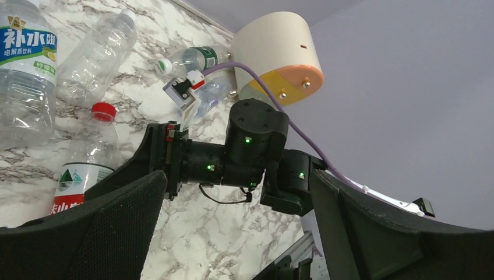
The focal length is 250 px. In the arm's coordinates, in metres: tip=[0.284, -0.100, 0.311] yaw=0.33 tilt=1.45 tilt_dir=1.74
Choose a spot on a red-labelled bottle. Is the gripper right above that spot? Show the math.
Red-labelled bottle: pixel (93, 157)
Where the gripper would land: (39, 228)
Error right in the picture ≈ 0.014 m
Error up in the picture ≈ 0.086 m
Picture right, in the arm's axes = (cos(yaw), sin(yaw)) = (cos(0.33), sin(0.33)) = (0.946, 0.324)
Picture up, in the arm's axes = (-sin(yaw), cos(yaw)) = (-0.324, 0.946)
Move = error right × picture right + error up × picture up = 0.014 × (0.946, 0.324) + 0.086 × (-0.324, 0.946) = (-0.015, 0.086) m
Goal = tip + move = (0.284, -0.100) + (-0.015, 0.086) = (0.269, -0.014) m
Length of the move = √((-0.015)² + 0.086²) = 0.087 m
Lined up (within 0.02 m)? 0.087 ≥ 0.02, so no
